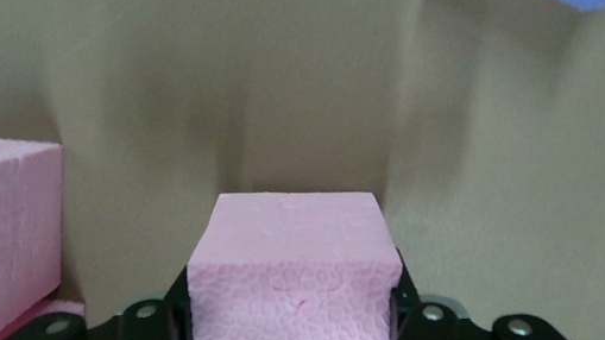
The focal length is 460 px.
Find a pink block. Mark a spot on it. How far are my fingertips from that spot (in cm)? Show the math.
Where the fingertips would meet: pixel (298, 286), depth ~ 16.4 cm
Pink block: pixel (292, 272), depth ~ 12.2 cm
Forward = object depth - fingertip depth = 12.2 - 16.4 = -4.2 cm
Right of the fingertips ~ 0.1 cm
Down from the fingertips ~ -2.0 cm
Total distance = sqrt(forward**2 + right**2 + down**2) = sqrt((-4.2)**2 + 0.1**2 + (-2.0)**2) = 4.7 cm
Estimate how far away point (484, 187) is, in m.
0.18
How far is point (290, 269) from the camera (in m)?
0.12
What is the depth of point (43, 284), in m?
0.18
